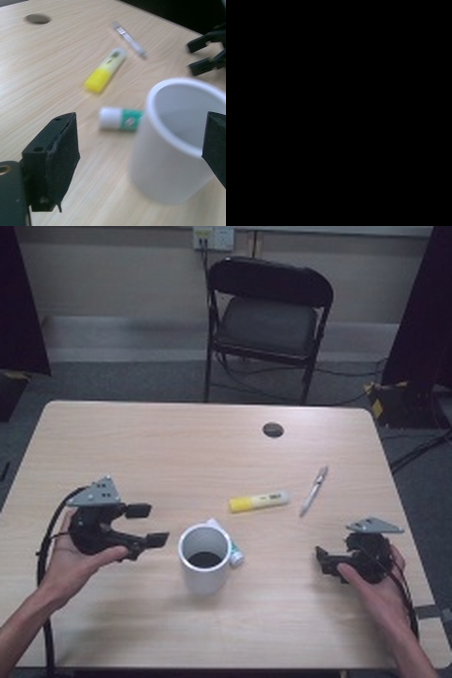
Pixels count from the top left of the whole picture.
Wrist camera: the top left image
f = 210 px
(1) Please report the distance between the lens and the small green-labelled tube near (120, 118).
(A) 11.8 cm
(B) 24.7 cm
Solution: (B) 24.7 cm
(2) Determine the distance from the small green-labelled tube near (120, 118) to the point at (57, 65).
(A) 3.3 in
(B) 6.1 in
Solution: (B) 6.1 in
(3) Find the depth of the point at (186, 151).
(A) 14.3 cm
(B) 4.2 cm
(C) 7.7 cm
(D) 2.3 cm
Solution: (A) 14.3 cm
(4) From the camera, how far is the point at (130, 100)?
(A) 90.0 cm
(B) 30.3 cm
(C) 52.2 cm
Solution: (B) 30.3 cm
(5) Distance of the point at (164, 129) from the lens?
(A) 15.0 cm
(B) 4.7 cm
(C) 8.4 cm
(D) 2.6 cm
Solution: (A) 15.0 cm
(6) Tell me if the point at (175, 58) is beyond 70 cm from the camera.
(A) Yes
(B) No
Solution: (B) No
